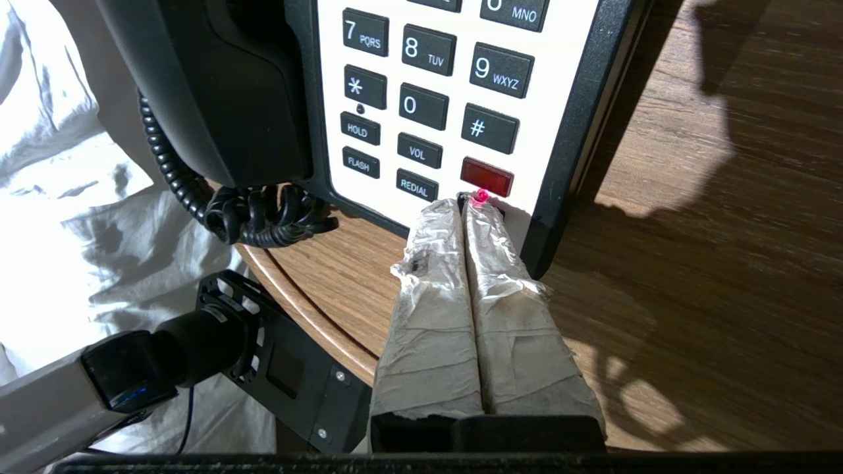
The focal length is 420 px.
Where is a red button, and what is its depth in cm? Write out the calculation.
Position in the image: (490, 178)
Edges: (462, 168), (510, 186)
Span in the image = √((510 - 462)² + (186 - 168)²) = 51 px
Actual span ≈ 1.4 cm
Depth = focal length · actual span / span in the image = 420 · 1.4 / 51 = 11.5 cm
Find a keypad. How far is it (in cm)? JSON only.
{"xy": [429, 45], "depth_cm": 10.1}
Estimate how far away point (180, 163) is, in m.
0.234
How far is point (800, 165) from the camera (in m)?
0.105
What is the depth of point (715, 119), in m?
0.111
